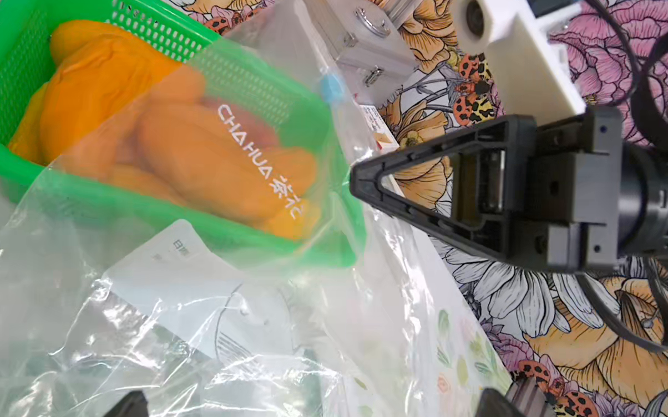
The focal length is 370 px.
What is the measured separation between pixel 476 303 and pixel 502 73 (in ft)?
2.196

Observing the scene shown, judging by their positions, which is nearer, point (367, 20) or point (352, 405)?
point (352, 405)

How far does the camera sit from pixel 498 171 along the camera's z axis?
18.7 centimetres

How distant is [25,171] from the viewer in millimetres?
234

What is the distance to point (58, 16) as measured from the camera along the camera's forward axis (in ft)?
1.171

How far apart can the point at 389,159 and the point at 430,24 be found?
705 mm

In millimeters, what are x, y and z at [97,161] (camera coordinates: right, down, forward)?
(-177, -33, 272)

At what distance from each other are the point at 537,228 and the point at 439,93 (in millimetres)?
680

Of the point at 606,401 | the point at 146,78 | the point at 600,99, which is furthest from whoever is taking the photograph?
the point at 606,401

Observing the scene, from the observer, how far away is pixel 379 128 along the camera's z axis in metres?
0.759

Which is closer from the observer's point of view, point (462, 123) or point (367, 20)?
point (367, 20)

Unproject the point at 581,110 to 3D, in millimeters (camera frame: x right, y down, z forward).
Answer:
(116, -44, 180)

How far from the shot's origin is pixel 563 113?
188mm

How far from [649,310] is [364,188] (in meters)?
0.681

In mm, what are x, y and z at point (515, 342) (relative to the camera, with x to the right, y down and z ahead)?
(358, 249, 764)

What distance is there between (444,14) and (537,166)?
70.2 cm

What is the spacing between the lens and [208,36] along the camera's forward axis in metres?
0.440

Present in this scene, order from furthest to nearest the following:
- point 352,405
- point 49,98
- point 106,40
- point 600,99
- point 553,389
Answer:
point 553,389 > point 600,99 > point 352,405 > point 106,40 > point 49,98

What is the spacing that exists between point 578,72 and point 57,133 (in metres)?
0.743

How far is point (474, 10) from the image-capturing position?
0.672ft

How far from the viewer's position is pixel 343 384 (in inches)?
17.02

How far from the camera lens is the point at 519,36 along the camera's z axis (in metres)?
0.194

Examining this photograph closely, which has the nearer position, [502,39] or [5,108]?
[502,39]
